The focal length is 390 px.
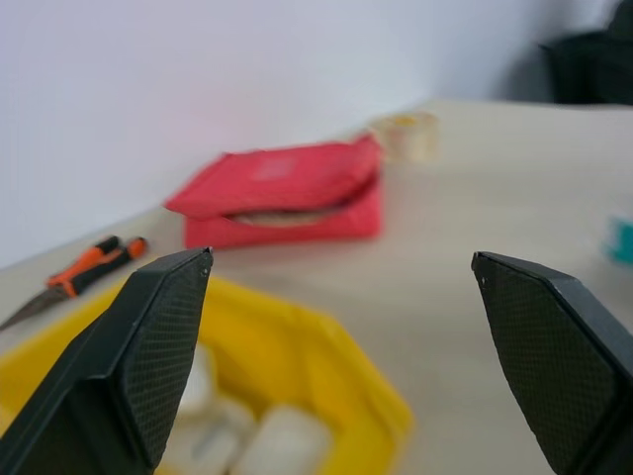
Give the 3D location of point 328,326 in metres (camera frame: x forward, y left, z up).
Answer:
(0.189, -0.007, -0.043)

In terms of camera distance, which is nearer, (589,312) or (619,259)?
(589,312)

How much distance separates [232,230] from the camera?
0.444 meters

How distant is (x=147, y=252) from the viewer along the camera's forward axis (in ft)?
1.627

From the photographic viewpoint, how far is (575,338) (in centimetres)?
6.4

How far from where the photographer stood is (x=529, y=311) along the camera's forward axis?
0.077 metres

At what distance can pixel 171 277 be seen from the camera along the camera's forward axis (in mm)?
75

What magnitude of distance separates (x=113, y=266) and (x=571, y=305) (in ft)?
1.604

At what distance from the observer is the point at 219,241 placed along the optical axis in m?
0.457

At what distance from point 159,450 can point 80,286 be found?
436 mm

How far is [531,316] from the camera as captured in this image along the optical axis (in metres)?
0.076

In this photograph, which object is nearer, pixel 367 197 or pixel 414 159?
pixel 367 197

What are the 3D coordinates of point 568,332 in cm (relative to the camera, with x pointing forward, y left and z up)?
(6.6, -4.3, -1.6)

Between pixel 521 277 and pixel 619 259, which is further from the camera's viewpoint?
pixel 619 259

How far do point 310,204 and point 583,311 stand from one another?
1.139 ft

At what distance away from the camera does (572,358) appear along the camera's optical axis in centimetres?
6.5

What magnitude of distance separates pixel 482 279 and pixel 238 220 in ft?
1.184

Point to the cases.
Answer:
(282, 446)
